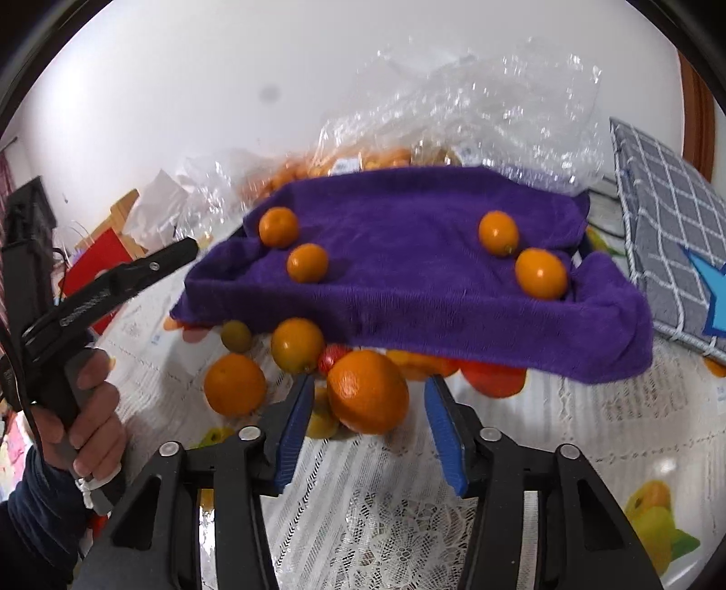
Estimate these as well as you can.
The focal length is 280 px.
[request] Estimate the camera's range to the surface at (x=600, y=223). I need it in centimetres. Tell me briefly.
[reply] The depth of the surface at (x=600, y=223) is 20.4 cm.
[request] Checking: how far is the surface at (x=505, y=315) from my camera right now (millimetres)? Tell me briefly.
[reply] In camera coordinates, the surface at (x=505, y=315) has a depth of 125 mm.
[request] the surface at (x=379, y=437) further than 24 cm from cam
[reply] No.
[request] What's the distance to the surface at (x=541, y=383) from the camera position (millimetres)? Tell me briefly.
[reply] Relative to the camera, the surface at (x=541, y=383) sits at a depth of 126 mm.
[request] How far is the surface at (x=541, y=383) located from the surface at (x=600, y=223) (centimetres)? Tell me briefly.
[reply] Taking depth into account, the surface at (x=541, y=383) and the surface at (x=600, y=223) are 20.9 cm apart.
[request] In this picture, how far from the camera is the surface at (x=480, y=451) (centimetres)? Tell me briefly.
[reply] The distance from the camera to the surface at (x=480, y=451) is 6.5 cm.
